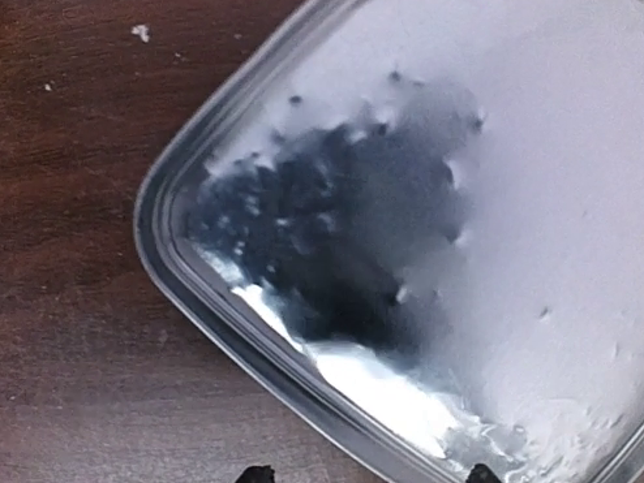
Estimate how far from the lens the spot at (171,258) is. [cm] 11.1
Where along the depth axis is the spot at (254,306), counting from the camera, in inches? 4.5
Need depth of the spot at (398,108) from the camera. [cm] 11.1
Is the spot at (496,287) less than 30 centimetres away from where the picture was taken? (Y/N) Y
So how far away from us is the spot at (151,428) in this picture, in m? 0.119
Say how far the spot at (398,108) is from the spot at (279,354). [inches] 2.8
